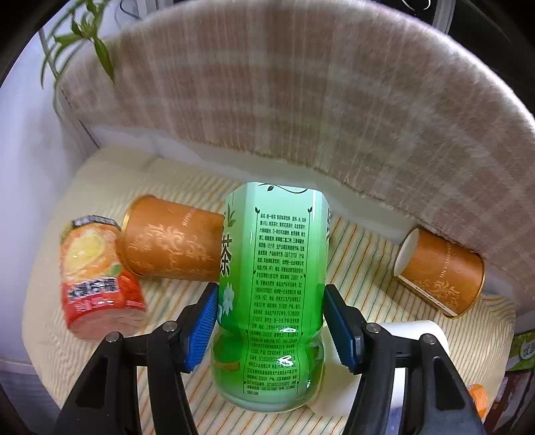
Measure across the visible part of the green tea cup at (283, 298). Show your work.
Physical span ~ 5.1 cm
Endpoints: (218, 293), (322, 302)
Apparent span = sqrt((322 - 218)**2 + (302 - 293)**2) = 104 px
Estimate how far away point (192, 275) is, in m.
0.15
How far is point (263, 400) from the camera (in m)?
0.07
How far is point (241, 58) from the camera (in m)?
0.09
